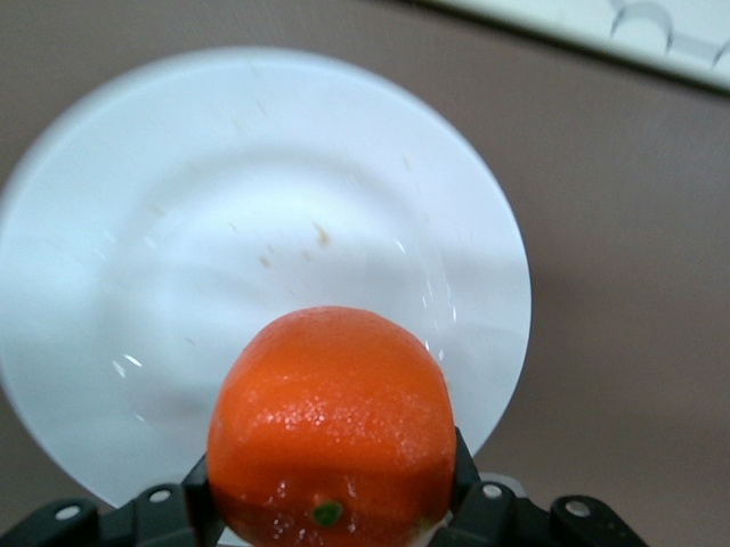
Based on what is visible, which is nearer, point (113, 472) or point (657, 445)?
point (113, 472)

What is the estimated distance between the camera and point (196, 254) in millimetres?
205

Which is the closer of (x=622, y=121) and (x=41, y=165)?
(x=41, y=165)

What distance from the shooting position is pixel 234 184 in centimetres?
19.3

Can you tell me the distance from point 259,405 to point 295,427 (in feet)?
0.036

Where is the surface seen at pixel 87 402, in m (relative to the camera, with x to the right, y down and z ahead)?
(-0.130, 0.058, 0.203)

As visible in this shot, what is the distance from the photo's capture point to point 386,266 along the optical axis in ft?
0.711

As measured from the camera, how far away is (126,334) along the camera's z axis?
0.206 metres

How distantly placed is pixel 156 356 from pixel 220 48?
145mm

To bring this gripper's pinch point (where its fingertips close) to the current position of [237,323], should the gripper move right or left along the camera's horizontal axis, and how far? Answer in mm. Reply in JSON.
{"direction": "left", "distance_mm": 54}

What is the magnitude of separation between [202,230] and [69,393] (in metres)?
0.096

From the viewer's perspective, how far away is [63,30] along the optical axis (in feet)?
0.594

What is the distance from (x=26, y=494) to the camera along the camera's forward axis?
0.774ft

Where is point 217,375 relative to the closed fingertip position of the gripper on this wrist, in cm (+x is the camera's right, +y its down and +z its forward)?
(-6.6, -1.3, 5.9)

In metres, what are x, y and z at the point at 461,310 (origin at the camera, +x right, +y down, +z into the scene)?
(0.046, 0.016, 0.220)

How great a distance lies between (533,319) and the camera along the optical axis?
241 millimetres

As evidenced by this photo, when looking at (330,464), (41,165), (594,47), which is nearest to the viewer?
(330,464)

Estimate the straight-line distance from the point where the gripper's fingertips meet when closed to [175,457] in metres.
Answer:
0.108

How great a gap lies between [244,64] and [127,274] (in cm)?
10.6

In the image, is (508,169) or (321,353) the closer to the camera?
(321,353)

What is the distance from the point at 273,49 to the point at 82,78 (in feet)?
0.268

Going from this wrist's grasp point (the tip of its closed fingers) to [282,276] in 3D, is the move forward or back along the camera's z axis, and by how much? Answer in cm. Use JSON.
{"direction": "forward", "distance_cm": 4.9}

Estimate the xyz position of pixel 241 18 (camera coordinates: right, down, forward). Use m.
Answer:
(-0.054, -0.111, 0.187)

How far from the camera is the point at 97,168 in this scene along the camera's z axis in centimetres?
17.6

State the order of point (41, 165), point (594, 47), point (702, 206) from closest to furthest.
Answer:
point (41, 165), point (594, 47), point (702, 206)

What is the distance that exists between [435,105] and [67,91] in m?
0.160

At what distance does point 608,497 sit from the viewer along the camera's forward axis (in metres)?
0.283
